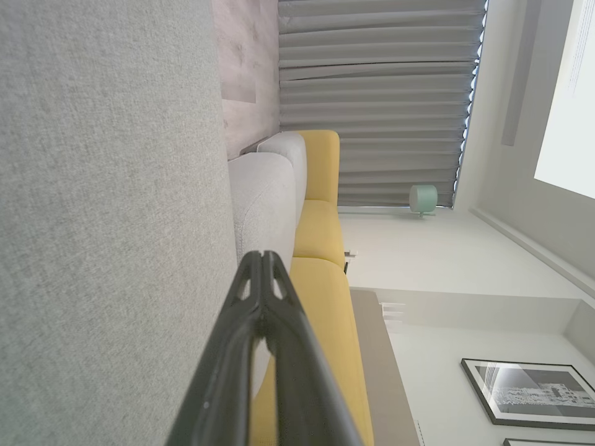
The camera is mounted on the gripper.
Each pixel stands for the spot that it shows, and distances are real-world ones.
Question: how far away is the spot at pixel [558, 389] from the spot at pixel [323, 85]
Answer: 122.8 inches

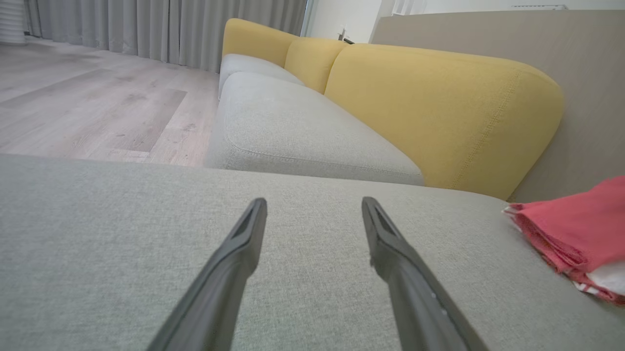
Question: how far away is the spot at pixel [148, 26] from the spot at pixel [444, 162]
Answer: 135.0 inches

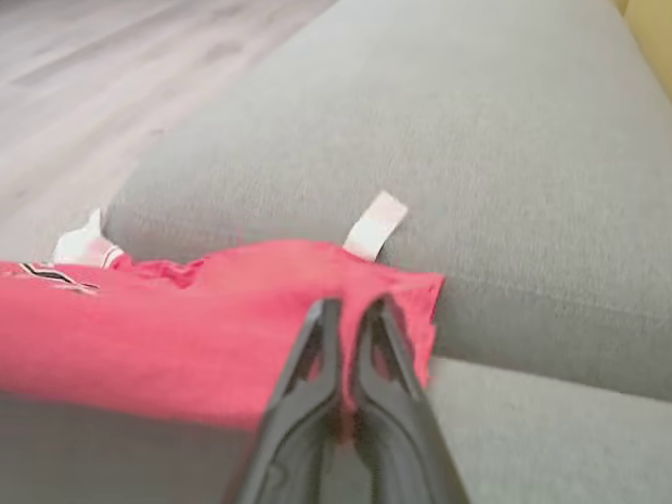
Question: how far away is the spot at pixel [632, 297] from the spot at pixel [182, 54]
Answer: 67.6 inches

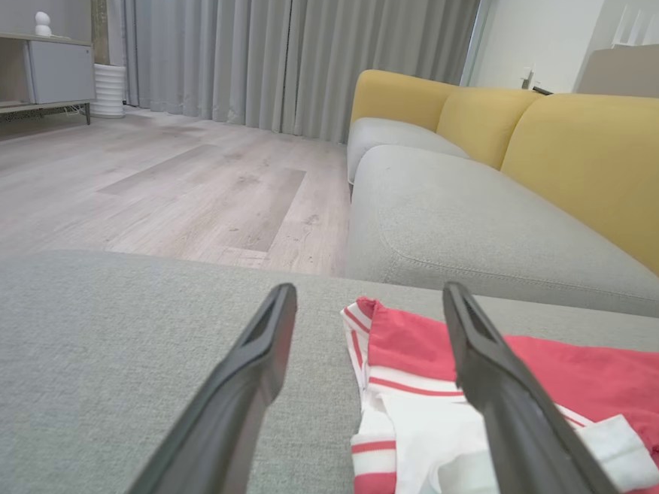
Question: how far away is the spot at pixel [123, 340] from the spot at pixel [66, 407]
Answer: 2.3 inches

